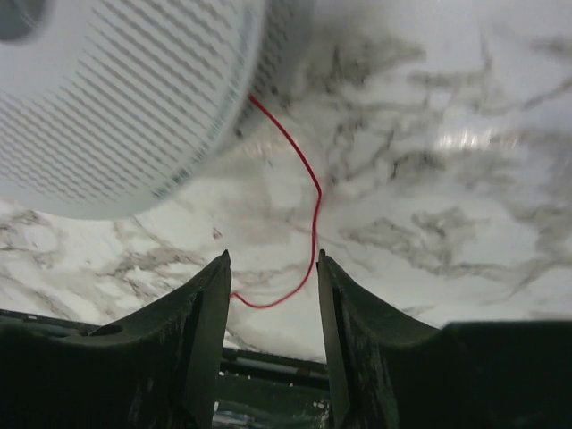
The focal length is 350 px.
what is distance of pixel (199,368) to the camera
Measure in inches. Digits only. 3.8
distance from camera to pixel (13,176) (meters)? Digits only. 0.157
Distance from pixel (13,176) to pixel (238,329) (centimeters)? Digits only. 17.6
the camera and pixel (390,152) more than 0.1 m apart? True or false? true
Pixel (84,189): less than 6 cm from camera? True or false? false
